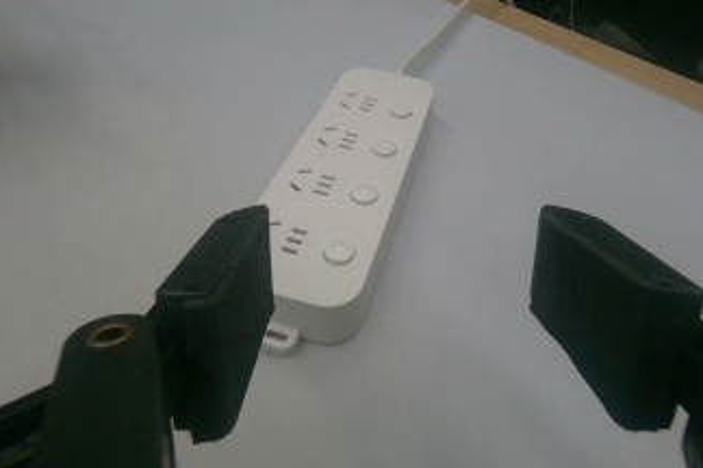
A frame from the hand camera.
Input: With the gripper camera view in mind, would the power strip be wider than 50 mm? Yes or no?
Output: Yes.
Input: Could you work out how the button at (339, 248) must move to reach the power strip at (333, 191), in terms of the camera's left/right, up/down and forward/back? Measure in mm.
Output: 4 mm left, 28 mm up, 29 mm forward.
